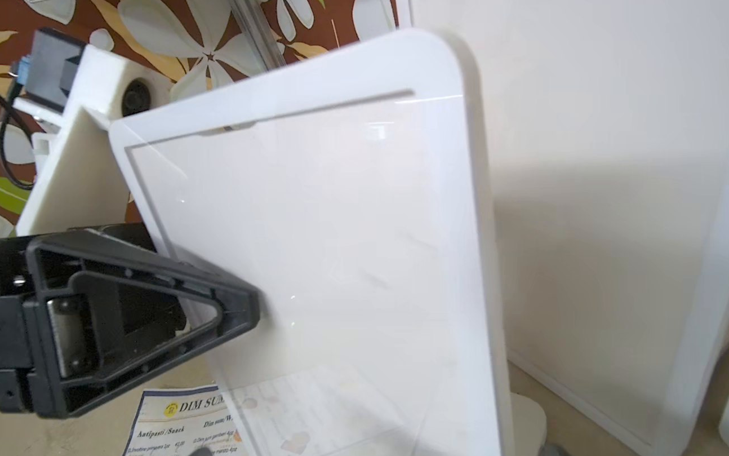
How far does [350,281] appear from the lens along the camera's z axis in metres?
0.112

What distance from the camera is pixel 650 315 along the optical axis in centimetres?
15.4

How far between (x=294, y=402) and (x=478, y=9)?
0.181m

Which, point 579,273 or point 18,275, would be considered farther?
point 579,273

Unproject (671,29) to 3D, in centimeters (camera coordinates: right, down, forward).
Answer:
(9.3, -5.6, 11.6)

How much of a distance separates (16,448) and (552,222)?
53.4cm

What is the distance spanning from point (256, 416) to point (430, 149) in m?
0.174

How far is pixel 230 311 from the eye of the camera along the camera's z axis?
0.147 metres

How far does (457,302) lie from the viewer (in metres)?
0.090

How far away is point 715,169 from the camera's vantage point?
0.391 ft

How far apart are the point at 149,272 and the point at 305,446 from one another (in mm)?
102

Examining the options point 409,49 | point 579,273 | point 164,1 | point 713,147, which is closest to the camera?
point 409,49

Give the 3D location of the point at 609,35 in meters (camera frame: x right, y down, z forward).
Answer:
(0.083, -0.061, 0.131)

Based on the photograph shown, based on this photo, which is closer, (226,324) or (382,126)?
(382,126)

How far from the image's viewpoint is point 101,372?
5.78 inches

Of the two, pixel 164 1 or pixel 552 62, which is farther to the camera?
pixel 164 1

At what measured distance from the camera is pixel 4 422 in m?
0.428

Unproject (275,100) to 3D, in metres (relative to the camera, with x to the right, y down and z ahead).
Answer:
(-0.023, -0.031, 0.102)

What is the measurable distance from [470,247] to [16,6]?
69.9 centimetres

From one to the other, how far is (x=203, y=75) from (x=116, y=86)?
582 millimetres

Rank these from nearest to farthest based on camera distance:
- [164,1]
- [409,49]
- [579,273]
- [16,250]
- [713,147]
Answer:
[409,49], [713,147], [16,250], [579,273], [164,1]

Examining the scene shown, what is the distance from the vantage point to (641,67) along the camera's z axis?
12.6 centimetres

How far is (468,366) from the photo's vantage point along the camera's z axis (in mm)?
95
